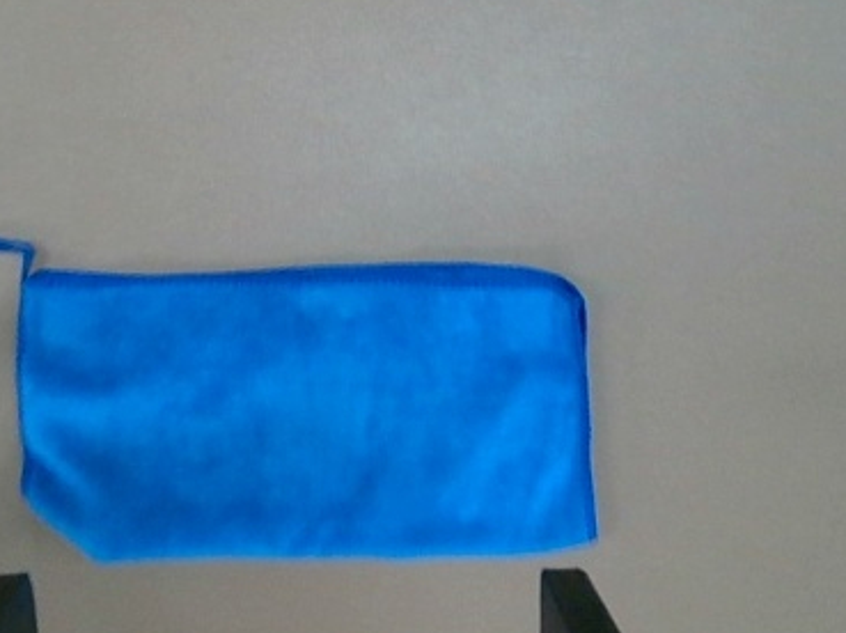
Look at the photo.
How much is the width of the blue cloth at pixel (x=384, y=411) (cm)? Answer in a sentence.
The blue cloth at pixel (x=384, y=411) measures 14.6 cm across.
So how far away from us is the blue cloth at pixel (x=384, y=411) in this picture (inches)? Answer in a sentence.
The distance between the lens and the blue cloth at pixel (x=384, y=411) is 17.5 in.
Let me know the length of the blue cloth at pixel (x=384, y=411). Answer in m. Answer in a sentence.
Judging from the image, the blue cloth at pixel (x=384, y=411) is about 0.285 m long.
